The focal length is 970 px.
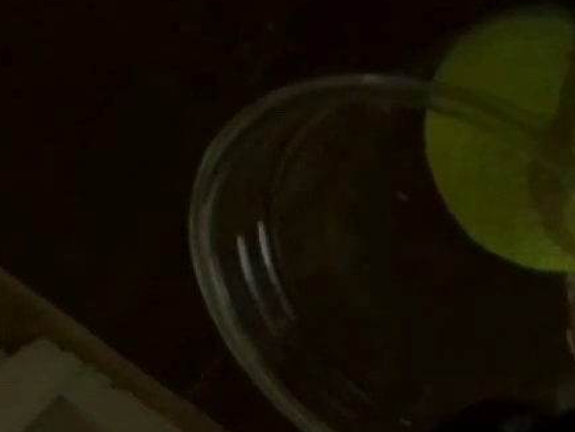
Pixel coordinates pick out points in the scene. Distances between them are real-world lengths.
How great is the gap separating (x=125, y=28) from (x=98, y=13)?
1.2 centimetres

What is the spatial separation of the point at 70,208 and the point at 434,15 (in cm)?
22.5

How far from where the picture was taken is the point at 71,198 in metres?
0.486

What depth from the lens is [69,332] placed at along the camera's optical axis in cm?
188.2

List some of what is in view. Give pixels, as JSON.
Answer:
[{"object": "clear cup", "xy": [371, 275]}, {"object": "yellow-green ball", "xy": [562, 92]}]

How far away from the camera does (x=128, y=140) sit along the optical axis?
17.65 inches

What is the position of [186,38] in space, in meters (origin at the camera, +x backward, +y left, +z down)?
(-0.400, 0.038, -0.070)

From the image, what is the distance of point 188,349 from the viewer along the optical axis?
0.513 m

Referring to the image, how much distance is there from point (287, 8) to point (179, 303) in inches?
7.20

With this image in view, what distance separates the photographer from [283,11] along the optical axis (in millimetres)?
371

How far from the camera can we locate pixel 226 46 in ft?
1.290

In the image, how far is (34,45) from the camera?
441 mm

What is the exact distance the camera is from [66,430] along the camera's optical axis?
1927 millimetres

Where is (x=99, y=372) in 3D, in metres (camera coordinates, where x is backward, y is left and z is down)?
(-1.950, 0.345, 0.297)
